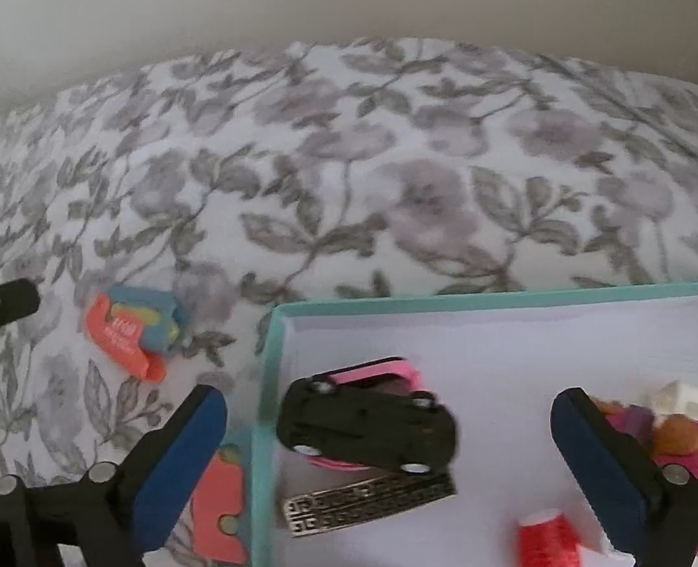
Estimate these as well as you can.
### What's the length of the vector from the point at (273, 449) to the point at (531, 41)?
(A) 603 millimetres (B) 415 millimetres
B

### What distance separates the point at (370, 447) from the camera?
(A) 628 millimetres (B) 301 millimetres (C) 1310 millimetres (D) 144 millimetres
D

### Where along the depth axis is the point at (273, 449), counting from the camera?
(A) 103 millimetres (B) 493 millimetres (C) 292 millimetres (D) 173 millimetres
D

### Depth reading at the point at (333, 327)?
(A) 143 millimetres (B) 206 millimetres
B

### Based on this photo, what's the distance between the point at (165, 373) and the point at (333, 327)?
(A) 183 millimetres (B) 107 millimetres
B

### Give the 3D distance separating the point at (370, 447) and the point at (96, 43).
(A) 582 millimetres (B) 382 millimetres
A

